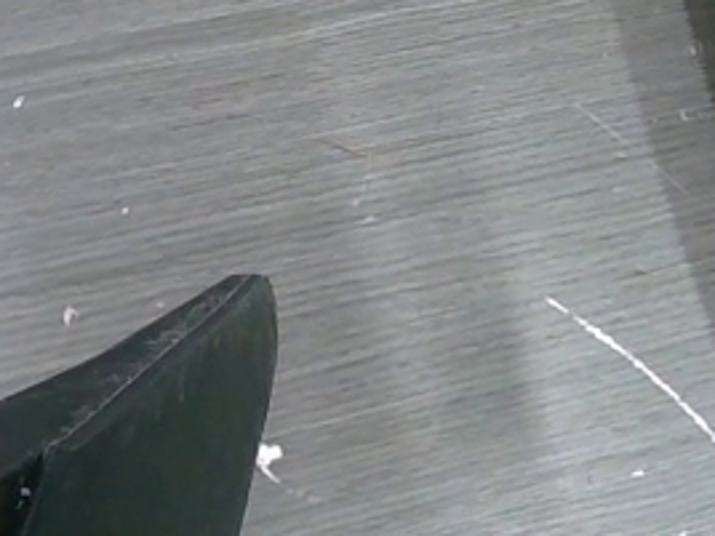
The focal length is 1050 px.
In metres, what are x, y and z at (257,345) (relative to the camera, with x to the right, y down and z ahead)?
(-0.013, 0.010, 0.145)

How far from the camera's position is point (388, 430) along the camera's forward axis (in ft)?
1.040

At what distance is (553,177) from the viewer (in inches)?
12.59

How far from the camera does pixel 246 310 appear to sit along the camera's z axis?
0.454 feet

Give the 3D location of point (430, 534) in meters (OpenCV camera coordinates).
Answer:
(0.023, 0.078, 0.315)

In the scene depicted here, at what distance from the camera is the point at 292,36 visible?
1.064 feet

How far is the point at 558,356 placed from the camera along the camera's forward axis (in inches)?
12.47

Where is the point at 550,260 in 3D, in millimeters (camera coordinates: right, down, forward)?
(60, -2, 318)

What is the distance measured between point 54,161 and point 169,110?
0.118 feet

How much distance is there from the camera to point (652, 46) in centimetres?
32.1

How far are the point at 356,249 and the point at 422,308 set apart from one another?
0.088ft

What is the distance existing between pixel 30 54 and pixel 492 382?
170 millimetres

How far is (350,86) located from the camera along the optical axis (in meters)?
0.323

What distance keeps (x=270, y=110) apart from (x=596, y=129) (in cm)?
10.1

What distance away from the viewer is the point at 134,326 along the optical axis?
1.052 feet

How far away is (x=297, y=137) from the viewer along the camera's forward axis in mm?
322

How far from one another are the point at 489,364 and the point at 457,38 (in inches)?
4.00

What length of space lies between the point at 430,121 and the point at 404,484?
11.0cm
